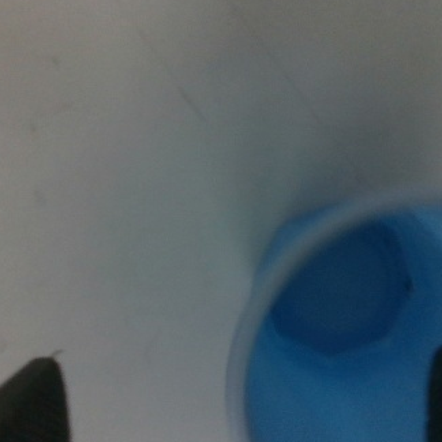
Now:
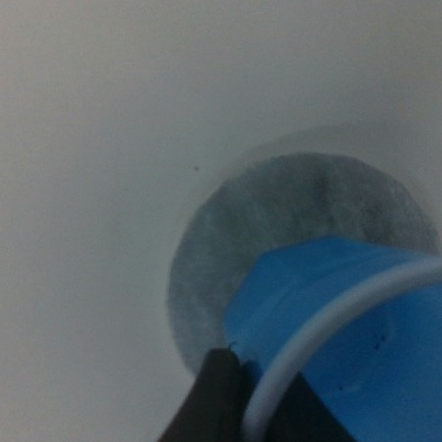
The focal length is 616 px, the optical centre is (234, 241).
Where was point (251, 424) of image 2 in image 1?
moved
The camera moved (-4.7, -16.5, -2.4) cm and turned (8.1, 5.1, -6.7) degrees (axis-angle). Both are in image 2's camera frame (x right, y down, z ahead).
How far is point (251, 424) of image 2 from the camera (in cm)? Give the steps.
Same point in image 1: it moved, so can't triangulate
Depth ≈ 9.6 cm
